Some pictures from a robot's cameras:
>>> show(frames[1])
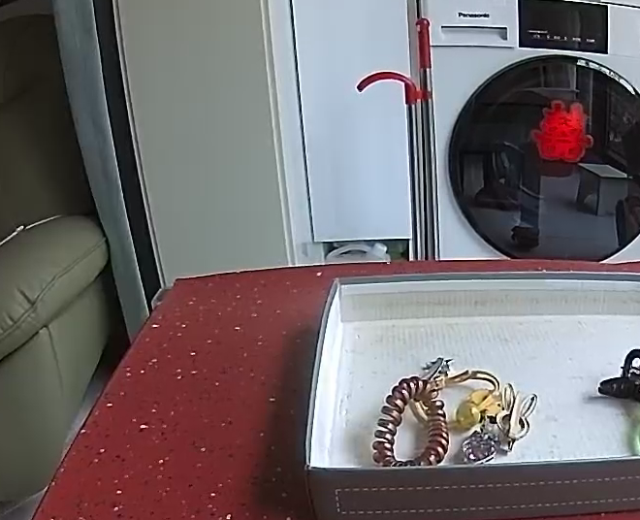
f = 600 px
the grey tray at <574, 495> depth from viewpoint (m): 0.24
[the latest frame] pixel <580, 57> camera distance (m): 1.15
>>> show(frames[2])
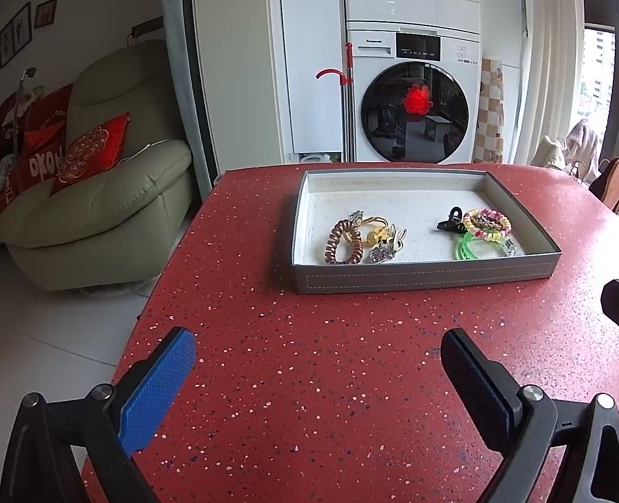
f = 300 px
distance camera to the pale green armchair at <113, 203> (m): 0.76
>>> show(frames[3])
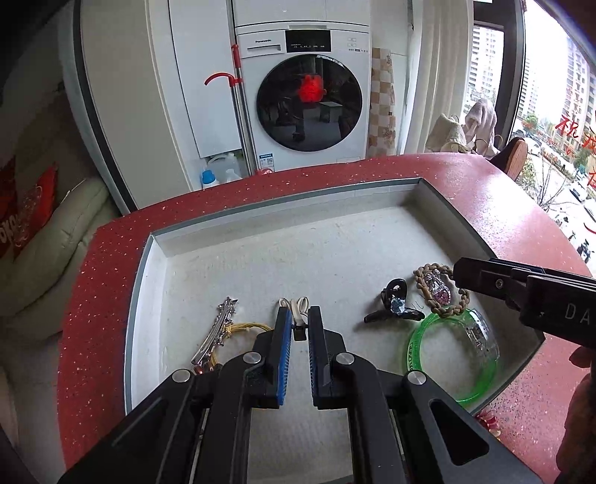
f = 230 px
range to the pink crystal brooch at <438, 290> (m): 0.15
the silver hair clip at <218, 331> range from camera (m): 0.15
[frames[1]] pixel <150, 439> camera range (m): 0.34
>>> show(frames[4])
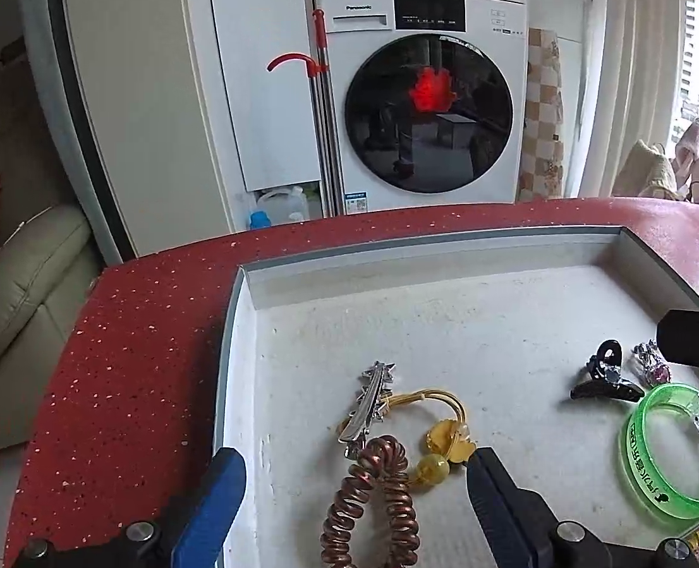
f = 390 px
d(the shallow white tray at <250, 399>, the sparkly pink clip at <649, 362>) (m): 0.22
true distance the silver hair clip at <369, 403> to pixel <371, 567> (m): 0.08
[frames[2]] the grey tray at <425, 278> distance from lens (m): 0.26
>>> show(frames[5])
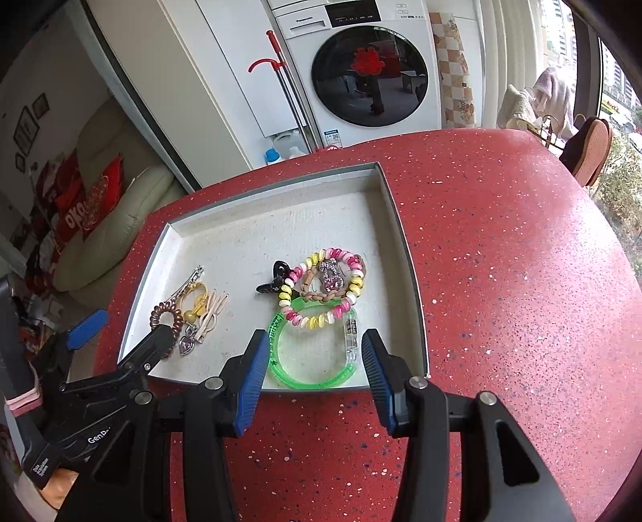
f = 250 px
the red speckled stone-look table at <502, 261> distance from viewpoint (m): 0.17
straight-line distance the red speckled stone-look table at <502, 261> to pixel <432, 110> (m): 1.07
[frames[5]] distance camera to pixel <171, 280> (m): 0.28
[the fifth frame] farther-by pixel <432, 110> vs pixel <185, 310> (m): 0.61
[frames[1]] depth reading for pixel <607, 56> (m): 1.14
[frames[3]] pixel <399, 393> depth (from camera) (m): 0.06
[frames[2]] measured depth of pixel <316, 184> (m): 0.43
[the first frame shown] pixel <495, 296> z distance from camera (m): 0.43
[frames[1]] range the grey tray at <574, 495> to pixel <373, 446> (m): 0.10
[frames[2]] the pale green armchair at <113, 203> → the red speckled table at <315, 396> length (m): 0.87
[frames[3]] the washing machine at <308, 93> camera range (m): 0.84
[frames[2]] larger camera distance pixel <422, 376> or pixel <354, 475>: pixel <422, 376>
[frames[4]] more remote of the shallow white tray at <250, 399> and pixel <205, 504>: shallow white tray at <250, 399>
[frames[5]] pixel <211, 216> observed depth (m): 0.30
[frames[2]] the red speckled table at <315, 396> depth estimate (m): 0.20
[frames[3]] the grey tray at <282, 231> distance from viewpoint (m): 0.22
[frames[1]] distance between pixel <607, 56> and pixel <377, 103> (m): 0.51
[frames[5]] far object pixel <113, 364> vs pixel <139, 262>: pixel <139, 262>
